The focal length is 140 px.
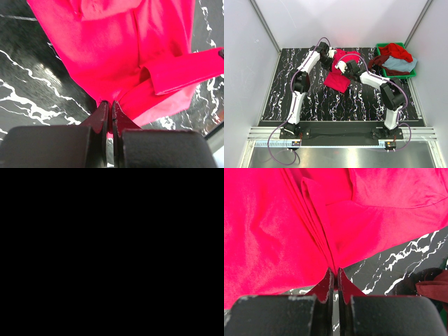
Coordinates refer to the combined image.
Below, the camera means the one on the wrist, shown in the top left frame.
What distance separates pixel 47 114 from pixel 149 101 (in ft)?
0.457

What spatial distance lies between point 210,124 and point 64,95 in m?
0.412

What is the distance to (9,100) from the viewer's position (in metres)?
0.164

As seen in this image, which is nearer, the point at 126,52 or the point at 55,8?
the point at 55,8

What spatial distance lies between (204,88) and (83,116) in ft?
0.866

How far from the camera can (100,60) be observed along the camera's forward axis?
0.164 metres

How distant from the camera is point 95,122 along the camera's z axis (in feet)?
0.274

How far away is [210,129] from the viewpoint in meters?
0.404

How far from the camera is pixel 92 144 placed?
41mm

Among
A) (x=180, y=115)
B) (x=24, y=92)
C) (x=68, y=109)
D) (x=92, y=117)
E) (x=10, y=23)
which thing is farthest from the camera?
(x=180, y=115)

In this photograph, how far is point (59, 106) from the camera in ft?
0.627

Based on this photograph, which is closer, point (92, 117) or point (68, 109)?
point (92, 117)

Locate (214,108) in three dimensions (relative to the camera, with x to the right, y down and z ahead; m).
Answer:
(0.267, 0.060, 0.353)

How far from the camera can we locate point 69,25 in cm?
14.3

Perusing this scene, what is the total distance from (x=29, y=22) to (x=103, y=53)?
83 millimetres

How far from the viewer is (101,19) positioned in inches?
5.96

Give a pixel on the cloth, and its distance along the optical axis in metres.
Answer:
(115, 52), 0.167 metres

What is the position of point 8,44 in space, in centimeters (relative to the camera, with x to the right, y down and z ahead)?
(-10.7, -4.3, 13.9)
